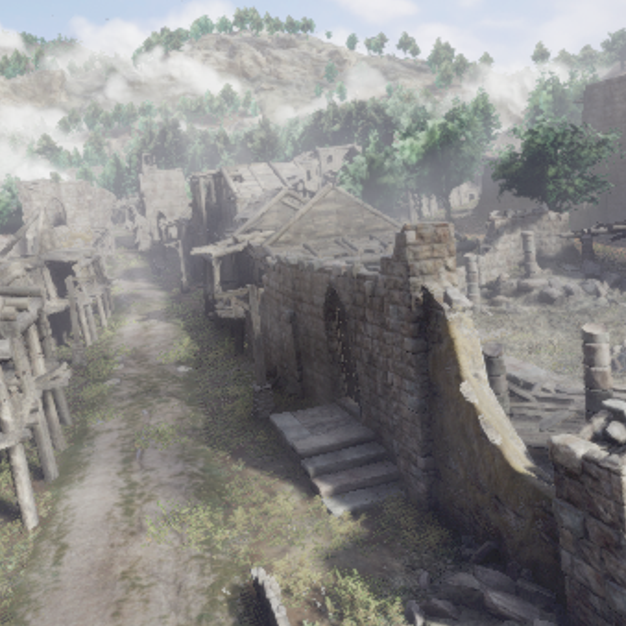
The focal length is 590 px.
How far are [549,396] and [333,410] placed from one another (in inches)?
254

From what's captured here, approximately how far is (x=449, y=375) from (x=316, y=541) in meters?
4.89

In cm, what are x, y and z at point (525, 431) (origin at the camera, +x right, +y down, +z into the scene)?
(527, 287, 1622)

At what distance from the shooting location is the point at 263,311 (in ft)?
88.0

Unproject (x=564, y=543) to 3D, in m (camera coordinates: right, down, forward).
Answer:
(4.03, 3.69, 10.80)

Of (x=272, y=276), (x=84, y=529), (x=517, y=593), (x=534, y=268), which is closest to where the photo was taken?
(x=517, y=593)

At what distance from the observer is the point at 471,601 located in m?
11.9

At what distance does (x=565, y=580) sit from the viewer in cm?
1100

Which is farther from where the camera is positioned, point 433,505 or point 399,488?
point 399,488

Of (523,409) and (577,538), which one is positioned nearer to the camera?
(577,538)

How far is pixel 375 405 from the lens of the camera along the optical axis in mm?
17659

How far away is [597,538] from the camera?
10.1 metres

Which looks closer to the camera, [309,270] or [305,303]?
[309,270]

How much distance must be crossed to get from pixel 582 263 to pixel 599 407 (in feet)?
65.3

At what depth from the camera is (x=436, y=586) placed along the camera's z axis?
12.8 metres

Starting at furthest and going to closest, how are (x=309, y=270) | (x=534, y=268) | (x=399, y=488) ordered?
(x=534, y=268) → (x=309, y=270) → (x=399, y=488)

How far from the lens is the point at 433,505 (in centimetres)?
1522

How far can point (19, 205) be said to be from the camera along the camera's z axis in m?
58.4

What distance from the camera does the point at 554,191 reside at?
34072 mm

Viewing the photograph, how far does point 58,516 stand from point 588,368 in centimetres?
1348

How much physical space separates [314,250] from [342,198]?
396 centimetres

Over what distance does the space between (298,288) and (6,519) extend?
38.4ft

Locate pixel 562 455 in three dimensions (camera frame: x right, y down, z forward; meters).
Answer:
(3.89, 2.18, 10.29)
